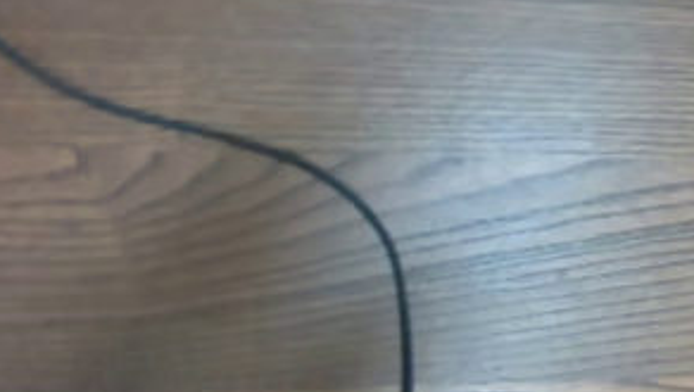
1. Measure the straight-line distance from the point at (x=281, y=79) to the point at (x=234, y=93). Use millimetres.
24 mm.
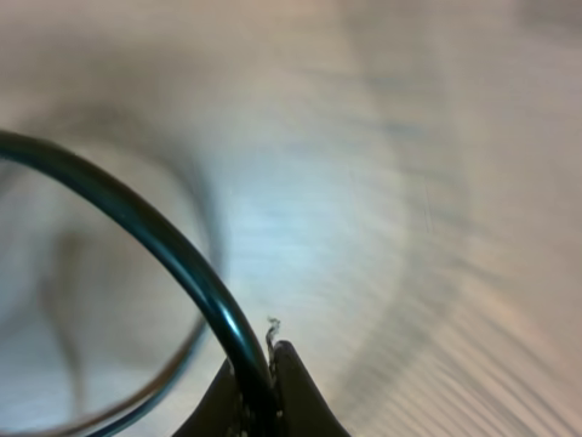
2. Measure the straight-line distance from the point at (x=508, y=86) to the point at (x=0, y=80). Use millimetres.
270 mm.
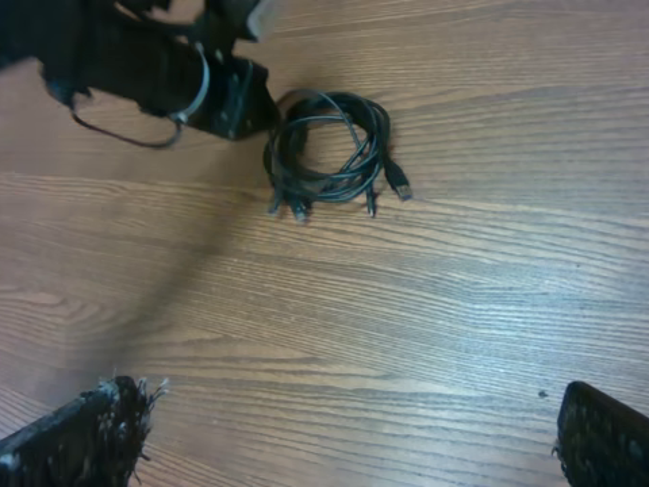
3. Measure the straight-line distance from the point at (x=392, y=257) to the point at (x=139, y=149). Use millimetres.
387 mm.
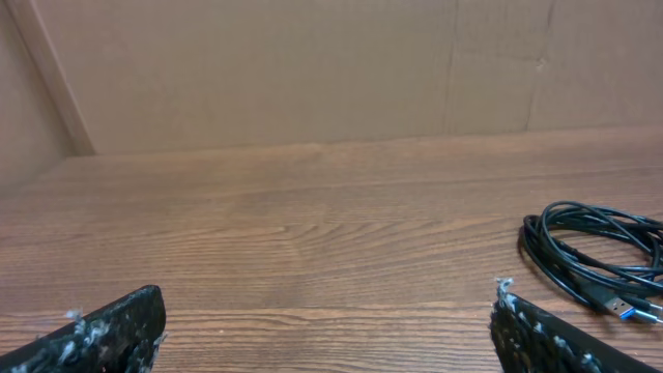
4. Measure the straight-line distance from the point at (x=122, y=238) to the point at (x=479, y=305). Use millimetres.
408 mm.
